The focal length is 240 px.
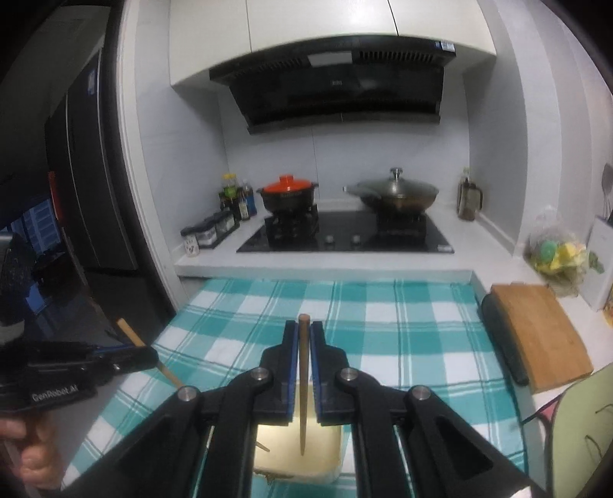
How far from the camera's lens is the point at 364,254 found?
712 millimetres

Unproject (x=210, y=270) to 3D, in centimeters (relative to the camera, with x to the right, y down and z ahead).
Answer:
(-32.2, 2.0, 78.5)

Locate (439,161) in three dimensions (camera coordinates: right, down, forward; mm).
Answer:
(661, -498, 917)

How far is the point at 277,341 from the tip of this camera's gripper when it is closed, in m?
0.42

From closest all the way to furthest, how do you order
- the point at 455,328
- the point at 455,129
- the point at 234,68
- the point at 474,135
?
the point at 455,328
the point at 234,68
the point at 474,135
the point at 455,129

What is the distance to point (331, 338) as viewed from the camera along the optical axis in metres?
0.51

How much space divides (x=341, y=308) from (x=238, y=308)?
11.28 inches

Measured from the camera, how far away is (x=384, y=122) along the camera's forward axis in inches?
35.47

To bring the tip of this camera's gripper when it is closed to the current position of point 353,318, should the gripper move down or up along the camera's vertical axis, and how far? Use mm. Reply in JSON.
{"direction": "down", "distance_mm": 95}

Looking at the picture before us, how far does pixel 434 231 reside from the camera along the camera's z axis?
0.79 meters

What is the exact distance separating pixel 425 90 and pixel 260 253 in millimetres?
931

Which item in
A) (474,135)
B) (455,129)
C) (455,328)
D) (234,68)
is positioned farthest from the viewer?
(455,129)

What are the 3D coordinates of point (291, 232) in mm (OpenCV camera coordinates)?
(-40, -123, 895)

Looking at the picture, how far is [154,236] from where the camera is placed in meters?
0.72

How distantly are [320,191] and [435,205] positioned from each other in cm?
60.5

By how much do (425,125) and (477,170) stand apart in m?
0.32

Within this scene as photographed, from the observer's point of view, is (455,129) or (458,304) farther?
(455,129)

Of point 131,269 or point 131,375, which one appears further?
point 131,269

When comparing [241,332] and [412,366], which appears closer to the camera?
[412,366]

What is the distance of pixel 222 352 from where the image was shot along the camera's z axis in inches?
19.81

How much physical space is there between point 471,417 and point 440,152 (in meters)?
1.08

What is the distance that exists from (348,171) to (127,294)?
126.3cm

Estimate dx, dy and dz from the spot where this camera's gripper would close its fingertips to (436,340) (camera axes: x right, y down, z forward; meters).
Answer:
(0.298, 0.132, 0.315)

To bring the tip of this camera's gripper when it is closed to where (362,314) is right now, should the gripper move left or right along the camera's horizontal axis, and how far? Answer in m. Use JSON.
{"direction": "right", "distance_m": 0.148}

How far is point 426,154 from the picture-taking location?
919 millimetres

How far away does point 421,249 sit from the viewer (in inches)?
27.06

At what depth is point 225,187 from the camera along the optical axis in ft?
3.55
